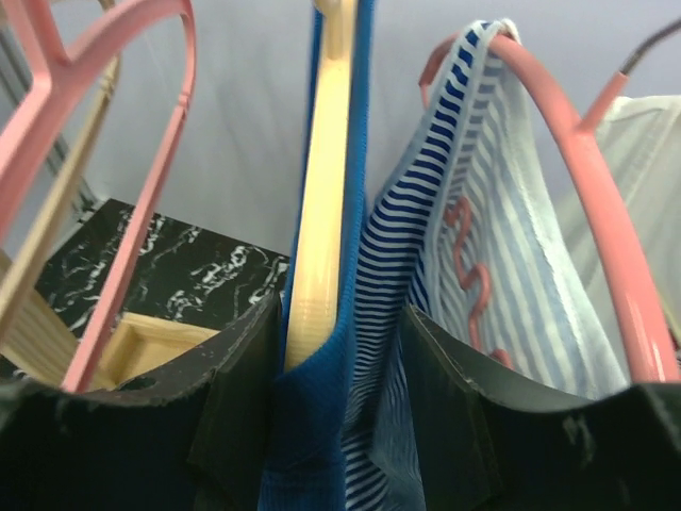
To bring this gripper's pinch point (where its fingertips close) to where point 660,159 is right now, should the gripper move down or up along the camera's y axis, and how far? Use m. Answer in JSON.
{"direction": "up", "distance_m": 0.079}

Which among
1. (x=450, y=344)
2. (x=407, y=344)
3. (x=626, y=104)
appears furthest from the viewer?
(x=626, y=104)

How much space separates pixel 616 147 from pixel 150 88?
0.521 m

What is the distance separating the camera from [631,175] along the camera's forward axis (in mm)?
251

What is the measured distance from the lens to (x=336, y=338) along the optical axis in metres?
0.123

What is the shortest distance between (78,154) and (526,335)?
29.7 centimetres

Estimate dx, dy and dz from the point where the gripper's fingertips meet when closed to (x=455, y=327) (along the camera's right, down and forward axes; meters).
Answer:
(0.063, 0.018, 0.082)

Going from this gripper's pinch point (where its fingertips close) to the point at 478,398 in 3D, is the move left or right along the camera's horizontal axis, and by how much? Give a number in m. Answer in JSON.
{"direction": "right", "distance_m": 0.024}

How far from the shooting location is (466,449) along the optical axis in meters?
0.070

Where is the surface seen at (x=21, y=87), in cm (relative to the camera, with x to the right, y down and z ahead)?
(-44.7, -23.8, 57.0)

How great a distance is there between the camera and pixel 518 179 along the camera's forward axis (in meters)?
0.189

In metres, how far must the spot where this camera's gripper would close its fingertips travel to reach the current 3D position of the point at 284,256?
0.575

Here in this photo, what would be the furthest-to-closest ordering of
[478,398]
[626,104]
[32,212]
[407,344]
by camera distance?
1. [32,212]
2. [626,104]
3. [407,344]
4. [478,398]

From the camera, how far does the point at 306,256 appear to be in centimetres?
13.1

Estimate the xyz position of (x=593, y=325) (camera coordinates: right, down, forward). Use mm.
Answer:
(101, 26, 168)

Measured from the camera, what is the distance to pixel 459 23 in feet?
1.209

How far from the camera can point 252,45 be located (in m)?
0.445

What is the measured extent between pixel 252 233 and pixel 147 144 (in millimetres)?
207

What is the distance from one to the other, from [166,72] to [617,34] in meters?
0.472

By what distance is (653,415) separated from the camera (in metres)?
0.033

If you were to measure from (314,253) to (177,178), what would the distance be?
591mm

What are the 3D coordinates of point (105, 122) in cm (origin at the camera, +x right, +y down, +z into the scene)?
(-34.8, -20.0, 60.1)

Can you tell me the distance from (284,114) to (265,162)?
88 mm

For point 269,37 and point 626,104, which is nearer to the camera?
point 626,104

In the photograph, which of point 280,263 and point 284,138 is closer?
point 284,138

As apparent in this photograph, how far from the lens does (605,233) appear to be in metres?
0.120

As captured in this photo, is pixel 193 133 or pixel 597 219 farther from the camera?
pixel 193 133
